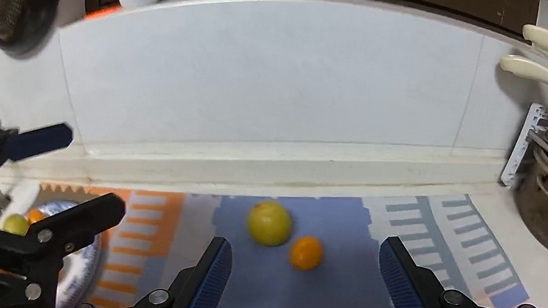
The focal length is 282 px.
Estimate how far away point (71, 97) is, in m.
0.297
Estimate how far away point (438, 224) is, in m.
0.345
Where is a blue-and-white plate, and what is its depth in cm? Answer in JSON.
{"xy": [90, 252], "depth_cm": 24.4}
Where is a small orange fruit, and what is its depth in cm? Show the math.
Position in the image: (306, 252)
Endpoints: (302, 270), (310, 236)
Apparent span = √((310 − 302)² + (270 − 236)²) = 35 px
Physical span ≈ 3.6 cm
Distance from the camera = focal length × physical span / apparent span = 282 × 3.6 / 35 = 29.0 cm
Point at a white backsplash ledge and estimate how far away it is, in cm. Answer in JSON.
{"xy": [279, 167], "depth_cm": 38.0}
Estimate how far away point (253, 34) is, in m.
0.291
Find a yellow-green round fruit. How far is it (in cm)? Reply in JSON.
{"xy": [270, 223], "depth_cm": 28.4}
